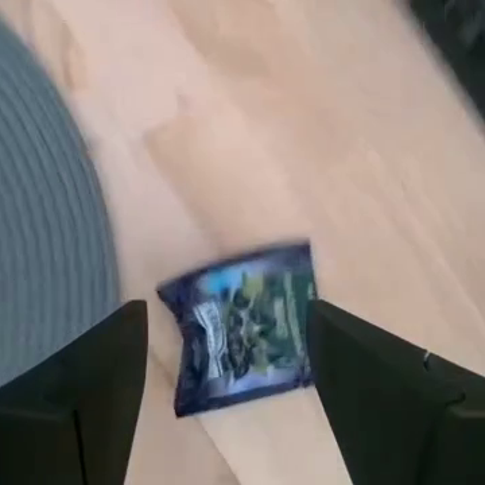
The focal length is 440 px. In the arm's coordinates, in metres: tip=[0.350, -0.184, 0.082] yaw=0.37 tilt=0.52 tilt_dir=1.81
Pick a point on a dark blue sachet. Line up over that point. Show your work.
Dark blue sachet: at (245, 342)
Where the gripper would land: (202, 322)
Gap right in the picture ≈ 0.019 m
Gap up in the picture ≈ -0.009 m
Picture right, in the arm's axes = (cos(yaw), sin(yaw)) = (cos(0.37), sin(0.37)) = (0.932, 0.362)
Picture up, in the arm's axes = (-sin(yaw), cos(yaw)) = (-0.362, 0.932)
Move = gap right · picture right + gap up · picture up = 0.019 · (0.932, 0.362) + (-0.009) · (-0.362, 0.932) = (0.021, -0.002) m
Goal = tip + move = (0.350, -0.184) + (0.021, -0.002) = (0.371, -0.186) m
Length of the move = √(0.021² + (-0.002)²) = 0.021 m
Lined up before the move (within 0.02 m)? 0.021 ≥ 0.02, so no
